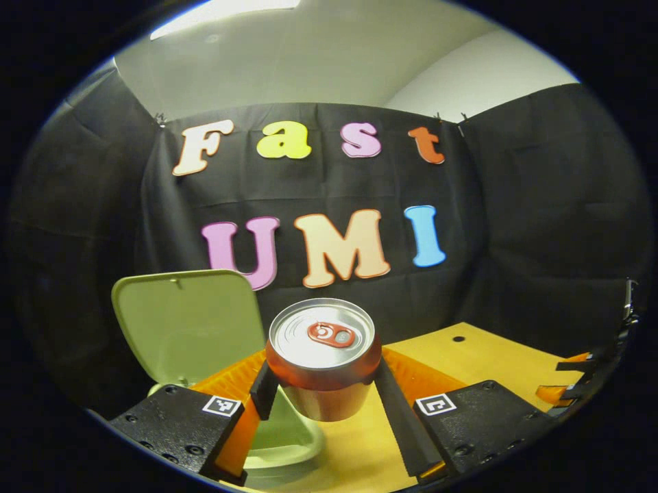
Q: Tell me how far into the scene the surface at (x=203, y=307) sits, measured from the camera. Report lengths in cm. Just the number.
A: 20.0
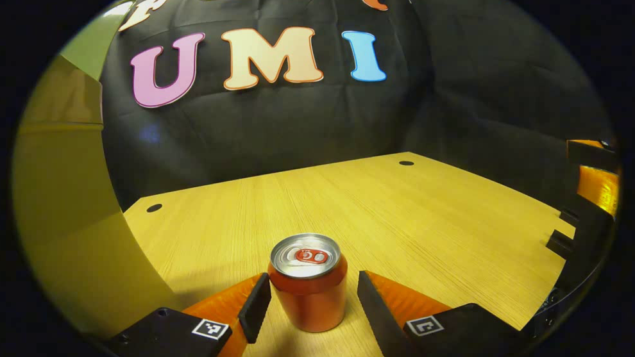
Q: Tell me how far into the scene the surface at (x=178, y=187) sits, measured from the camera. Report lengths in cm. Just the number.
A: 56.0
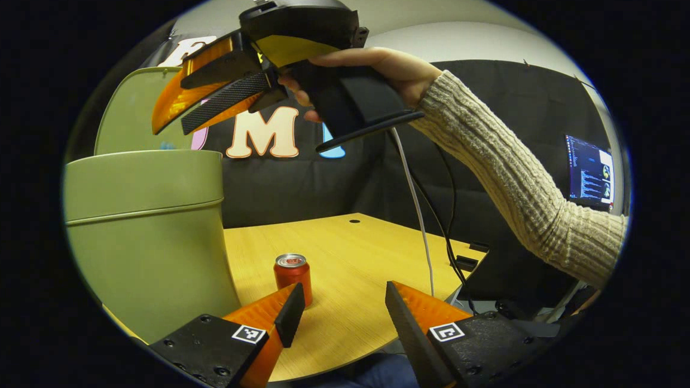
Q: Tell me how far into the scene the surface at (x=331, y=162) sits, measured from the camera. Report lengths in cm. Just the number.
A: 94.9
